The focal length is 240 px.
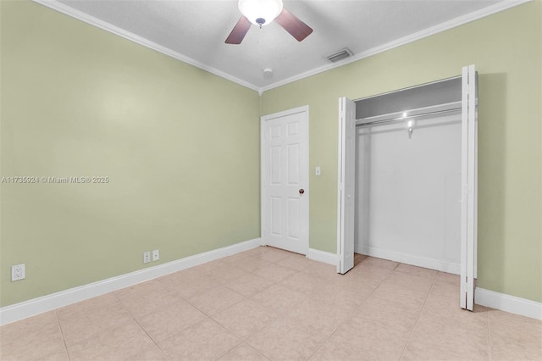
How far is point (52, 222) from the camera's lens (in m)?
2.18

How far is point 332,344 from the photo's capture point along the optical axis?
1692mm

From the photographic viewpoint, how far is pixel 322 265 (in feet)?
10.8

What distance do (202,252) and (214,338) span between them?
1.67 meters

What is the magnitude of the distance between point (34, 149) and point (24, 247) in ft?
2.80

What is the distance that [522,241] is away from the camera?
2115 millimetres

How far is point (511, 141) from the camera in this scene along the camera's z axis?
2.16 m

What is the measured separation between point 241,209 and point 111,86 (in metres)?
2.38

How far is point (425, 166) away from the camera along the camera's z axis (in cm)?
315

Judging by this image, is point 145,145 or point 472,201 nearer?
point 472,201

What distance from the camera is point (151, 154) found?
2840 millimetres

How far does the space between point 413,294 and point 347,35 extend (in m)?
2.87

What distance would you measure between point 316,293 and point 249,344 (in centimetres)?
98

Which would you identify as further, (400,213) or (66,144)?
(400,213)

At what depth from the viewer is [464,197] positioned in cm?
211

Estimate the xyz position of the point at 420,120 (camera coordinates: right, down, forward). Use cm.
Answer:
(200, -80, 316)

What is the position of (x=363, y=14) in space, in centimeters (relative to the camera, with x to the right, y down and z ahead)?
(92, -164, 234)

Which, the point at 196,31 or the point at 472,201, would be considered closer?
the point at 472,201

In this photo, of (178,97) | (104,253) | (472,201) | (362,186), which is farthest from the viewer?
(362,186)

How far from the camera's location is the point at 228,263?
3340mm

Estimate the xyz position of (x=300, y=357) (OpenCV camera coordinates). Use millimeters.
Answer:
(195, 1177, 1572)

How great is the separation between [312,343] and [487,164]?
2279 millimetres

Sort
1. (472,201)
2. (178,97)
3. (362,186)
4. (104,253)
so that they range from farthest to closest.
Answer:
(362,186), (178,97), (104,253), (472,201)
